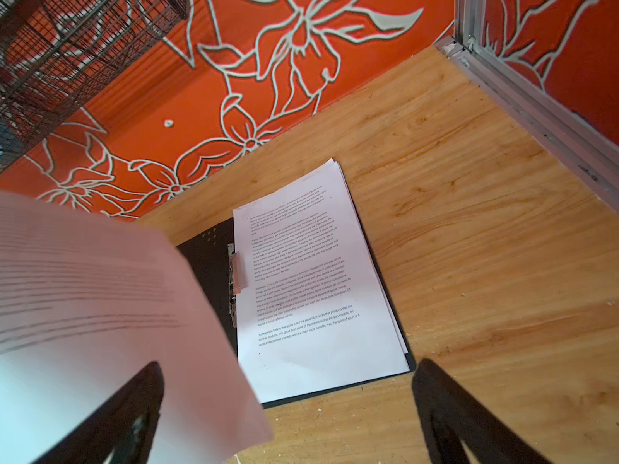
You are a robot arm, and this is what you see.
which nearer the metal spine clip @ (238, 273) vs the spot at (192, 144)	the metal spine clip @ (238, 273)
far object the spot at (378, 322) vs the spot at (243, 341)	the spot at (243, 341)
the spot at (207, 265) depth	47 cm
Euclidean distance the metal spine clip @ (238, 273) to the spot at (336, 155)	25 cm
